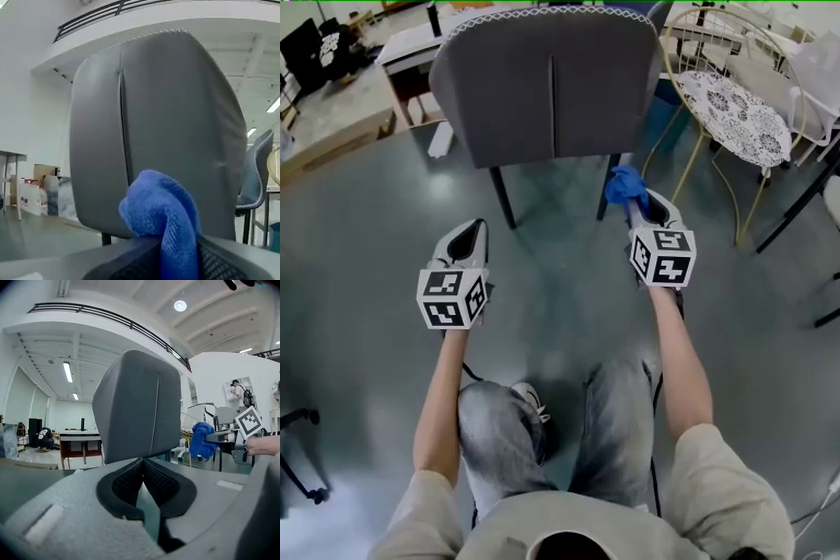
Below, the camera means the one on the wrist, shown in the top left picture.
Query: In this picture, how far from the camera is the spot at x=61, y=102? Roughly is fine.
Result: Close to 344 cm.
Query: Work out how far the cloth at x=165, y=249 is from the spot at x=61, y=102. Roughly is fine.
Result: roughly 395 cm
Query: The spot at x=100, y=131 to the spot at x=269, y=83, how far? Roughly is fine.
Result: It's about 361 cm.
